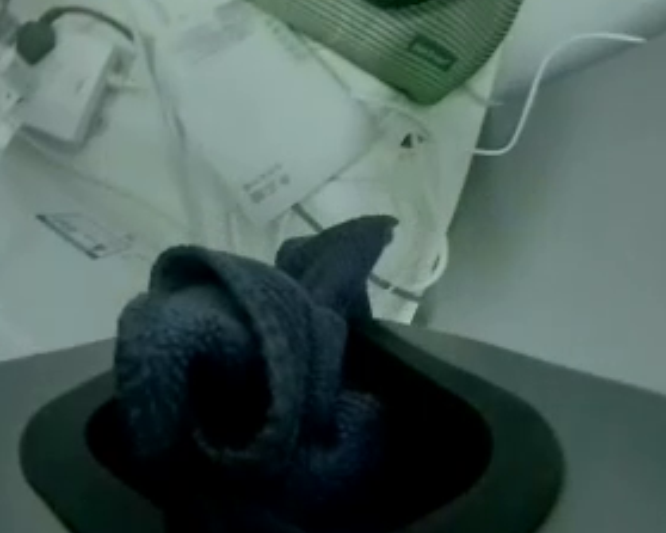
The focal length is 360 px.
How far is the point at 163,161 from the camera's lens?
0.929 feet

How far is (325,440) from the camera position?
0.093 metres

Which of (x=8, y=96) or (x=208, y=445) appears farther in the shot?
(x=8, y=96)

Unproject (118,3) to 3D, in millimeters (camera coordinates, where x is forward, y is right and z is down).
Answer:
(245, -208, -237)

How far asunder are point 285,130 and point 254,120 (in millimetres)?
29

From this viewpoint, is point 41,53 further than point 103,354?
Yes

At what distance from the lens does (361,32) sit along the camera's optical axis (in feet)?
0.845

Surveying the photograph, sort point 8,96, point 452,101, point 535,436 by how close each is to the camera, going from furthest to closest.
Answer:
point 452,101, point 8,96, point 535,436

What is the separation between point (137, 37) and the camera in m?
0.255

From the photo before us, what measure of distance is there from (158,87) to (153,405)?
0.292 metres

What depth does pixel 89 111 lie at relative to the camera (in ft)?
0.806

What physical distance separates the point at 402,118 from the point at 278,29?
0.145m

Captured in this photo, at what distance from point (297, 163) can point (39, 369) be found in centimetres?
26.0

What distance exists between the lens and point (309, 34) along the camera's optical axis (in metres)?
0.277

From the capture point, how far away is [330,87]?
29.4 centimetres

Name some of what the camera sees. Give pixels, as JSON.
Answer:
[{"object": "dark blue cloth", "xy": [247, 352]}]

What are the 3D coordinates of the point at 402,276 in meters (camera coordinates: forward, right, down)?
(0.349, 0.065, 0.010)

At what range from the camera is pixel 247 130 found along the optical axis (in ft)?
0.948
